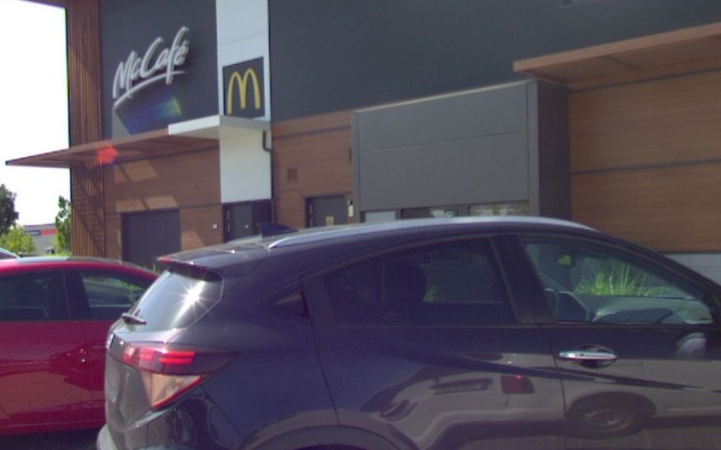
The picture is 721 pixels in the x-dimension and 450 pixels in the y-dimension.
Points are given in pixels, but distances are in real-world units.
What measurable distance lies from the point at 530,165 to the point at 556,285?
10.7 meters

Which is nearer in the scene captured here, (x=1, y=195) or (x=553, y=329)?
(x=553, y=329)

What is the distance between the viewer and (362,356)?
350 cm

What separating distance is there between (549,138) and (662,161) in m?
1.65

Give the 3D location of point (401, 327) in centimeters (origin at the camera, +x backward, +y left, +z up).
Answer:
(-358, -16, -41)

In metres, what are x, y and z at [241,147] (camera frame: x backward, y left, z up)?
(-19.62, 2.76, 1.75)

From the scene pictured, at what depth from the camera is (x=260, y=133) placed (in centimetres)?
1921

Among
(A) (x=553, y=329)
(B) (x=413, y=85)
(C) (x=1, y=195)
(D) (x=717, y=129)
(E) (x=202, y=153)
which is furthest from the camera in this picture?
(C) (x=1, y=195)

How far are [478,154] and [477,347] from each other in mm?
11495

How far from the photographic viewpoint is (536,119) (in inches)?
562

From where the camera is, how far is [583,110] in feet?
49.3

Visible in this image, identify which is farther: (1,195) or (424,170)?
(1,195)

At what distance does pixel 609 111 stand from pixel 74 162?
14168mm

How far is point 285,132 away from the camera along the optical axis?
18773 mm

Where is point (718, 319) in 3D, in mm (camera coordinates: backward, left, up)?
(-4130, -1536, -415)

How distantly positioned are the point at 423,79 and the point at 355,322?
539 inches

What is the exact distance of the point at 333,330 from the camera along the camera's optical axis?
3.35 m

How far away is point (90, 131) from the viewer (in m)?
23.0

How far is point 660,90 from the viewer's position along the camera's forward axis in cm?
1437

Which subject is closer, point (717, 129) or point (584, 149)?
point (717, 129)

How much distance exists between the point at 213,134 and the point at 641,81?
28.1ft

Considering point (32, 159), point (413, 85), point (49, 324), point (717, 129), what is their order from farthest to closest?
1. point (32, 159)
2. point (413, 85)
3. point (717, 129)
4. point (49, 324)

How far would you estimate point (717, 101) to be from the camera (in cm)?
1393
